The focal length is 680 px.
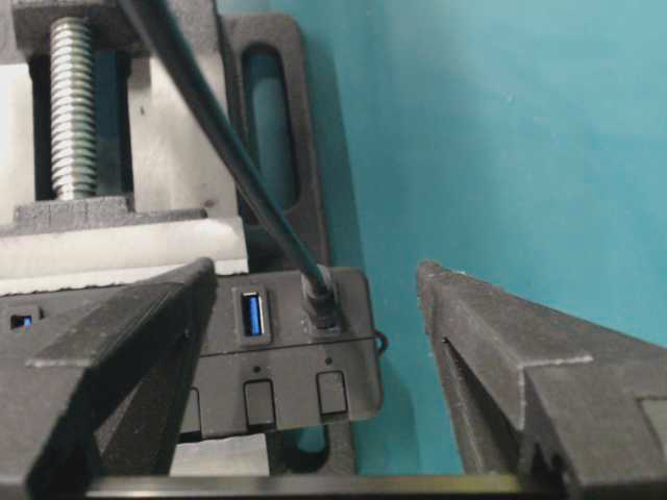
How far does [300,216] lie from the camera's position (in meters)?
0.25

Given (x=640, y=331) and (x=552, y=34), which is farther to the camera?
(x=552, y=34)

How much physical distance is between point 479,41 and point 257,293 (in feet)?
0.53

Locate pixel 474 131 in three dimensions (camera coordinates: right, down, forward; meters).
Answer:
(0.059, -0.052, 0.276)

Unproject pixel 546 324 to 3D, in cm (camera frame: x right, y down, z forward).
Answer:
(3.3, 1.0, 10.4)

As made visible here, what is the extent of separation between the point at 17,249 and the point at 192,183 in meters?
0.06

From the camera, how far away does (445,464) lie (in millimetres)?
244

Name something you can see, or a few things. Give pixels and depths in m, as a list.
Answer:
- USB plug (324, 297): 0.164 m

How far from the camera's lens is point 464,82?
0.922 ft

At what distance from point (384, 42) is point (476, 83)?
4.2cm

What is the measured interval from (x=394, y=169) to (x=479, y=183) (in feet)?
0.12

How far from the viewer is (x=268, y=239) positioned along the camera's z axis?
23.0cm

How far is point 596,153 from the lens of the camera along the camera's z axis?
280 millimetres

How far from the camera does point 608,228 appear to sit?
273 mm

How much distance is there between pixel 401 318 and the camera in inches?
10.03

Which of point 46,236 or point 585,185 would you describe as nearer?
point 46,236

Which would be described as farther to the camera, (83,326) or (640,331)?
(640,331)

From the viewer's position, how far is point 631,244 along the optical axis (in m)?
0.27
